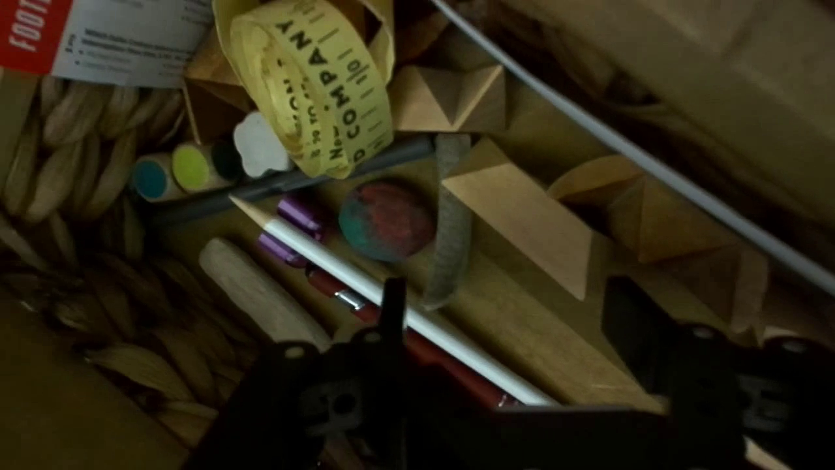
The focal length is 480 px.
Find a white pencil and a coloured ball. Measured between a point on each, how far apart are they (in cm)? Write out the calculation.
White pencil: at (483, 356), depth ≈ 18.9 cm
Coloured ball: at (386, 220), depth ≈ 17.8 cm
Difference across the image ≈ 6.5 cm
Depth difference = 18.9 - 17.8 = 1.1 cm
Straight-line distance = √(difference across the image² + depth difference²) = √(6.5² + 1.1²) = 6.6 cm
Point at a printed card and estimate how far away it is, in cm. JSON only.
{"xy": [131, 46], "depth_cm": 14.0}
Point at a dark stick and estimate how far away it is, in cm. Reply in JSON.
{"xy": [404, 151], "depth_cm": 17.4}
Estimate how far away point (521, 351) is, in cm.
19.4
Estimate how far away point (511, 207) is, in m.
0.16
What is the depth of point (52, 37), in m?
0.12
